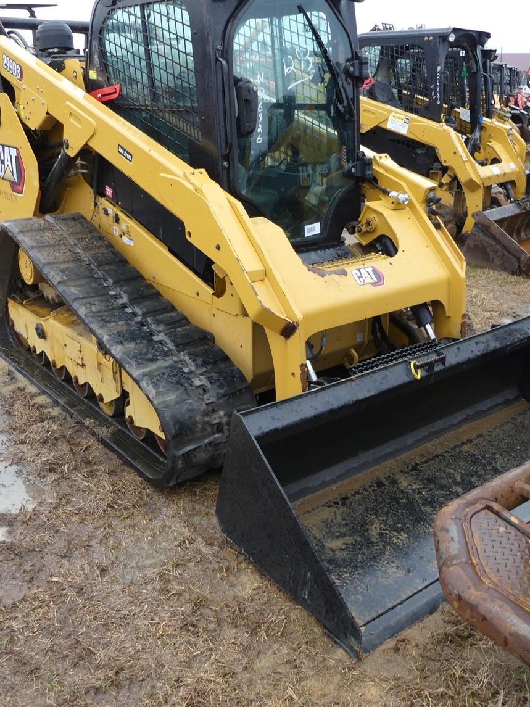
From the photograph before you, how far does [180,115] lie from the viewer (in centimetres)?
348

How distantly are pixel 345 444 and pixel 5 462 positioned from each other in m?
1.71

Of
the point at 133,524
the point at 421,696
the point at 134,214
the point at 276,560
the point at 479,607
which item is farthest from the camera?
the point at 134,214

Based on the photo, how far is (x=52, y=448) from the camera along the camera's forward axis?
11.9 feet

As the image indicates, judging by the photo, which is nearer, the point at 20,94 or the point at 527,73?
the point at 20,94

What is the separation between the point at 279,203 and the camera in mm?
3568

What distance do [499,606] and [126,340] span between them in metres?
2.10

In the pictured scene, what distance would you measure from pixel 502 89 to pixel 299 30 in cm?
1567

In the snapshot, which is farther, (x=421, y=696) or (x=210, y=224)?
(x=210, y=224)

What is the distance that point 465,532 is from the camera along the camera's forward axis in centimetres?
181

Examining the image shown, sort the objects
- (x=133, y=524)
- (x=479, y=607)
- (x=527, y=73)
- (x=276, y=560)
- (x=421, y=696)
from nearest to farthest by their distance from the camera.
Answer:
(x=479, y=607), (x=421, y=696), (x=276, y=560), (x=133, y=524), (x=527, y=73)

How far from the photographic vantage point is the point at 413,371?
293 centimetres

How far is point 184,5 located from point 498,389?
2.34m

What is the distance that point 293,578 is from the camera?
248 cm

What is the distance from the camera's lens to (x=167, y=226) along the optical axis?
3615mm

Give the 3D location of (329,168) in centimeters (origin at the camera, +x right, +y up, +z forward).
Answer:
(34, 97, 375)

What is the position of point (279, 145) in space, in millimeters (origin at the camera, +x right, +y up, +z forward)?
(69, 1019, 3493)

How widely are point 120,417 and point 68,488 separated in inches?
19.2

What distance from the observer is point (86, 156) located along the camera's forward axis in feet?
13.4

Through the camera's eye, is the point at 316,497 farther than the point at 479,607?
Yes

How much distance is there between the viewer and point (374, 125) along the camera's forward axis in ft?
26.2

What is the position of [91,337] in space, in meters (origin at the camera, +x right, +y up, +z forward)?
(-0.87, 0.08, 3.60)

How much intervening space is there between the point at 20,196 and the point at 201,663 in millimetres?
3139
